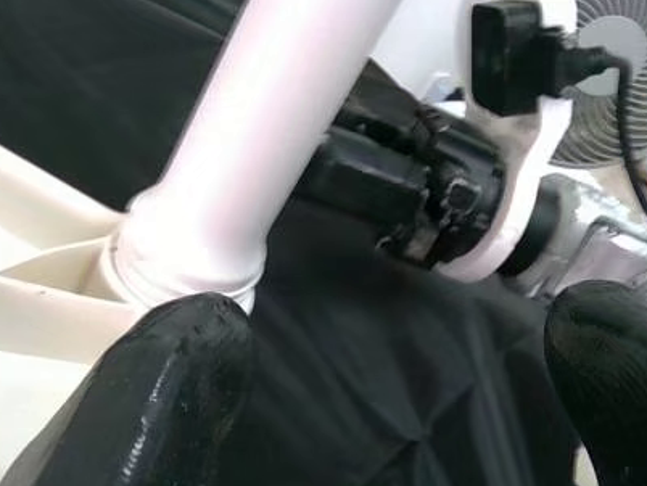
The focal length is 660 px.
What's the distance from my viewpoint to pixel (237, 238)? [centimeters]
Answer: Roughly 22.0cm
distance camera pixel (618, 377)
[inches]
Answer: Roughly 3.1in
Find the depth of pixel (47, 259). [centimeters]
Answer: Roughly 20.0cm
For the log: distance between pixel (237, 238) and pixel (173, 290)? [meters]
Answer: Roughly 0.027m
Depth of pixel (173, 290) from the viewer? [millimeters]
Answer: Roughly 216mm
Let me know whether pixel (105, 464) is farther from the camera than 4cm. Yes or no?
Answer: Yes
